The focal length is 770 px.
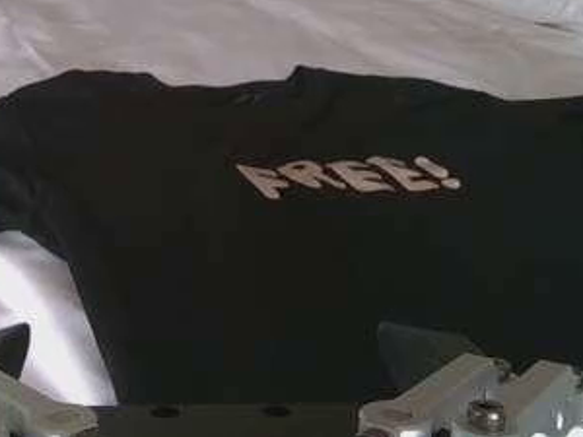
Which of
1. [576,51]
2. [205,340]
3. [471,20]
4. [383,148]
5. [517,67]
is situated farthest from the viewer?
[471,20]

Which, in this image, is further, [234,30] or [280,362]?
[234,30]

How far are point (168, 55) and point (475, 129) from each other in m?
0.339

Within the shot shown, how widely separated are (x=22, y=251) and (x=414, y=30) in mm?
736

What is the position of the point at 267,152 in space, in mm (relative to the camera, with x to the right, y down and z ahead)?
(-19, -50, 581)

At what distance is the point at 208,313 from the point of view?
1.227 ft

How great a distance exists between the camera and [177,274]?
15.62 inches

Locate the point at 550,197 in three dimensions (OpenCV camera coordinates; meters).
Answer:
(0.176, -0.016, 0.565)

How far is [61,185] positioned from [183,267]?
0.103 m

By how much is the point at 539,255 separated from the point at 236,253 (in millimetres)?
184

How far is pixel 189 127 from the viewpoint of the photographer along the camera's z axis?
1.957 feet

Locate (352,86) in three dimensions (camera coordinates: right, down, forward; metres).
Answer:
(0.057, -0.127, 0.748)

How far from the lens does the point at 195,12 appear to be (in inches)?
40.71

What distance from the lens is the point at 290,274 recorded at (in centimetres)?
42.3

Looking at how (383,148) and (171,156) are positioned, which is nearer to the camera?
(171,156)

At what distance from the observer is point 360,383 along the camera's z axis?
353 millimetres

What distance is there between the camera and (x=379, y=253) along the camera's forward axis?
46.2cm

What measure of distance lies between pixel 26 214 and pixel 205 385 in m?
0.159

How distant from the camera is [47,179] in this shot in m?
0.454

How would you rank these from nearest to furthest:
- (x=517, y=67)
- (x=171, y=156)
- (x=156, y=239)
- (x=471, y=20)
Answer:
(x=156, y=239) < (x=171, y=156) < (x=517, y=67) < (x=471, y=20)

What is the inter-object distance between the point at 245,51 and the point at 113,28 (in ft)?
0.582

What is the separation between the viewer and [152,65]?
30.76 inches

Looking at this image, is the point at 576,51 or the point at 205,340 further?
the point at 576,51
